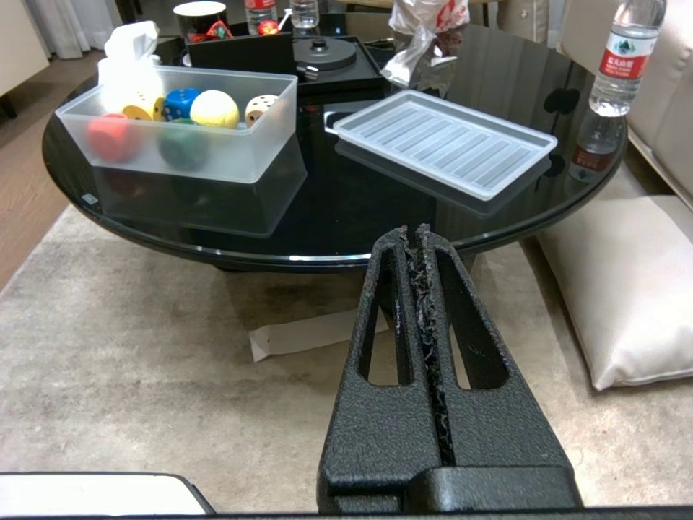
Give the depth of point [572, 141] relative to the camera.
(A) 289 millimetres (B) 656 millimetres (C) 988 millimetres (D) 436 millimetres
(B) 656 millimetres
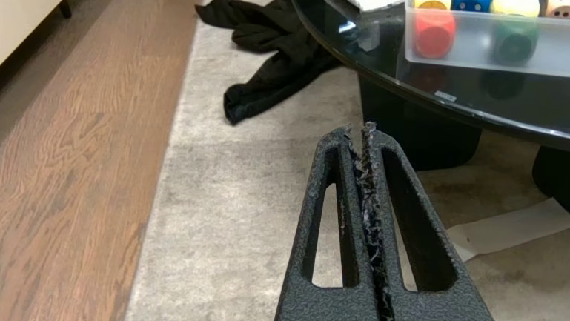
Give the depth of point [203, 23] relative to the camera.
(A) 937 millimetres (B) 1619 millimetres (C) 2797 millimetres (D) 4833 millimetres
(B) 1619 millimetres
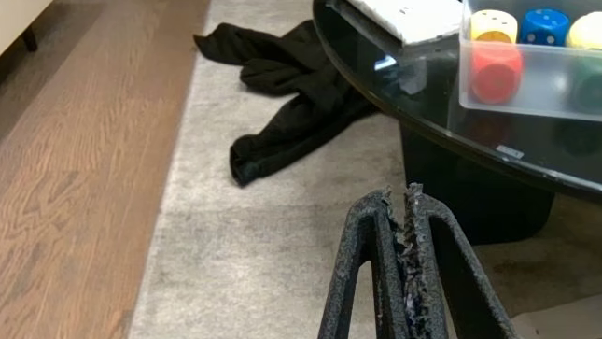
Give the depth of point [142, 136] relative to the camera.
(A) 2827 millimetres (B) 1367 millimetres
(B) 1367 millimetres
